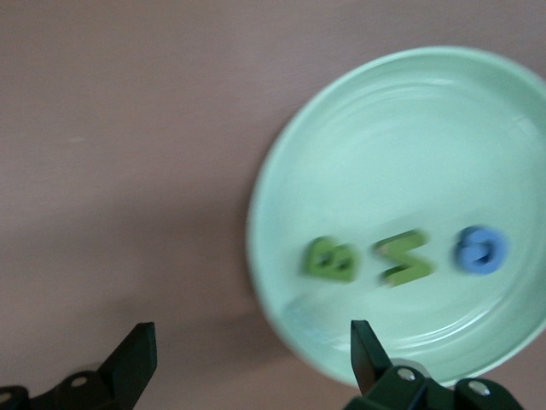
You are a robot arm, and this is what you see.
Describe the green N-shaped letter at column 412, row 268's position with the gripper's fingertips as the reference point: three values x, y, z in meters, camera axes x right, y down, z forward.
0.096, -0.021, 0.040
